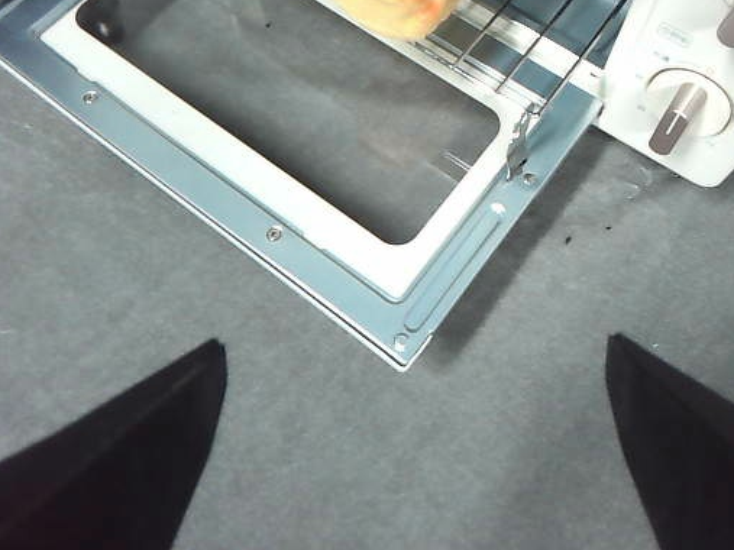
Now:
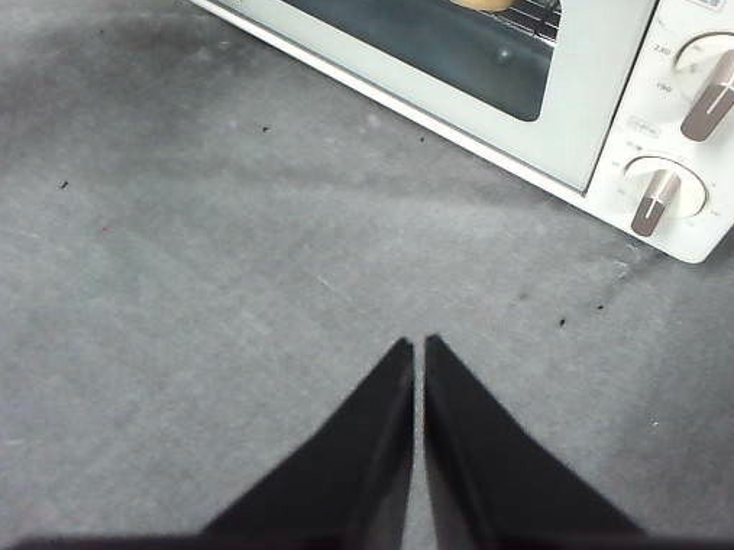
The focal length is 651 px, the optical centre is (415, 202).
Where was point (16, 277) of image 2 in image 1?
[8, 167]
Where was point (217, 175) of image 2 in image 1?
[218, 74]
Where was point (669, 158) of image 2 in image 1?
[697, 70]
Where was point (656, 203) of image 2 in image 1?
[679, 118]
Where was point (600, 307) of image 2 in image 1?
[607, 228]
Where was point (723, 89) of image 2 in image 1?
out of view
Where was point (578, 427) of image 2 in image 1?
[576, 345]
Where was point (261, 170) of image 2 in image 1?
[263, 70]
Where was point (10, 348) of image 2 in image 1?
[3, 238]
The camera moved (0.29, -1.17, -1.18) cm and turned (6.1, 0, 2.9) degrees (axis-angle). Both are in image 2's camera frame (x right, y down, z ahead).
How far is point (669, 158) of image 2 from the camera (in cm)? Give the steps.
In image 1: (697, 70)
Lens distortion: small
With the camera's turn undone = (697, 70) rotated by (-6.1, 0, -2.9) degrees = (687, 127)
Parallax in y = 127 - 158 = -31 px
Pixels from centre = 127 - 202 = -75 px
Depth = (focal length · move down - pixels from centre · move ahead) / parallax = (651 · (-1.17) - (-75) · (-1.18)) / (-31) = (-761.67 - 88.5) / (-31) = -850.17 / (-31) = 27.4 cm
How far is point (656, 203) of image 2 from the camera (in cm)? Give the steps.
In image 1: (679, 118)
Lens distortion: small
With the camera's turn undone = (679, 118) rotated by (-6.1, 0, -2.9) degrees = (674, 175)
Parallax in y = 175 - 203 = -28 px
Pixels from centre = 175 - 202 = -27 px
Depth = (focal length · move down - pixels from centre · move ahead) / parallax = (651 · (-1.17) - (-27) · (-1.18)) / (-28) = (-761.67 - 31.86) / (-28) = -793.53 / (-28) = 28.3 cm
